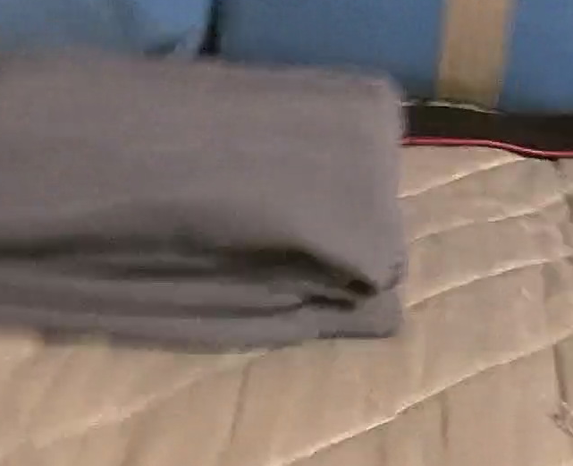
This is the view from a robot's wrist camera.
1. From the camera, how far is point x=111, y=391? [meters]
Approximately 0.198 meters.
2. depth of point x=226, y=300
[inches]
It's 8.4 inches away.
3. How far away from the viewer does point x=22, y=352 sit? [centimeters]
21.3 centimeters or so.
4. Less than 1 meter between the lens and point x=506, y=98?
Yes
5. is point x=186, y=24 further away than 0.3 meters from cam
Yes
